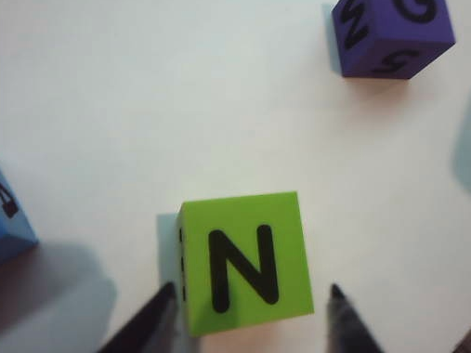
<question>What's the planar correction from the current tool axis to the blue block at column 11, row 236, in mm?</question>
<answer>left 94 mm; down 30 mm</answer>
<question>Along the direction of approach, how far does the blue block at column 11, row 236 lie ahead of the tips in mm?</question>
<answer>51 mm</answer>
